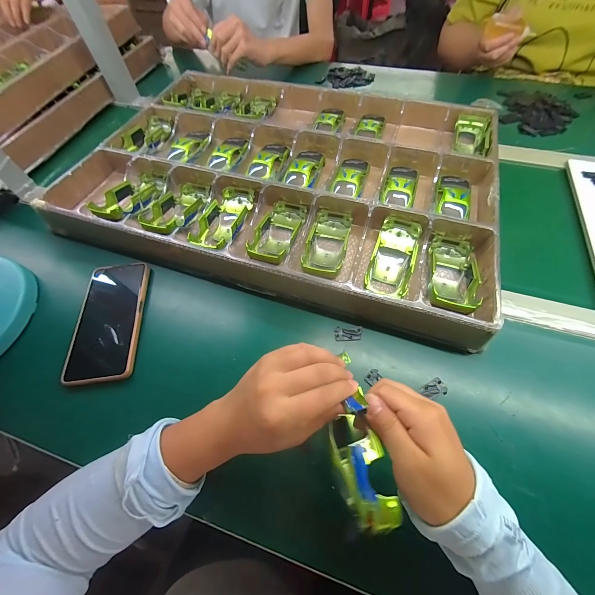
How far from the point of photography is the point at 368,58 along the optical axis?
4.582 feet

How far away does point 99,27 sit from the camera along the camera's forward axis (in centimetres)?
53.1

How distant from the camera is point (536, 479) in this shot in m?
0.26

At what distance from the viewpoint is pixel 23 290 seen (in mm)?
363

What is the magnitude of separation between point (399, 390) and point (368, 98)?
1.813 feet

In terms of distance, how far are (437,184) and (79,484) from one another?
56.1 centimetres

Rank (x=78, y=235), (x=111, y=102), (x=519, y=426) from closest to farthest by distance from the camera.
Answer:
(x=519, y=426), (x=78, y=235), (x=111, y=102)

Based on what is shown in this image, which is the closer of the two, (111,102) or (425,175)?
(425,175)

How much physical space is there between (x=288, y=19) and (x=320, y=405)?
1.08m

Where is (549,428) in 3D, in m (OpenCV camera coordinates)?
(0.262, 0.137, 0.282)

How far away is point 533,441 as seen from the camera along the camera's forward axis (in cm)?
27.5

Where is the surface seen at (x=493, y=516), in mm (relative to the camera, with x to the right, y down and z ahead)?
(120, 135, 166)

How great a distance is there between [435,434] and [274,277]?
0.23m

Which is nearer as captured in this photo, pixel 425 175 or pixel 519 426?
pixel 519 426

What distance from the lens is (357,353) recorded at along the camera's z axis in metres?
0.33

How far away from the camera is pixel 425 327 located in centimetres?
31.0

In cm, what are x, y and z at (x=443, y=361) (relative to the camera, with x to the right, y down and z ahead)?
(17.2, 7.6, 31.8)

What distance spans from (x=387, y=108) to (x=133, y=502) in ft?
2.24

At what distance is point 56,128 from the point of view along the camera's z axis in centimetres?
55.3

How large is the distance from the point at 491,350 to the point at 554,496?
141 millimetres

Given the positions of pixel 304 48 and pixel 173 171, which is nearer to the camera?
pixel 173 171

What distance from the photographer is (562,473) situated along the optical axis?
10.27 inches

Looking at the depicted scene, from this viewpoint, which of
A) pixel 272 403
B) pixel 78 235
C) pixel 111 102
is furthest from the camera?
pixel 111 102
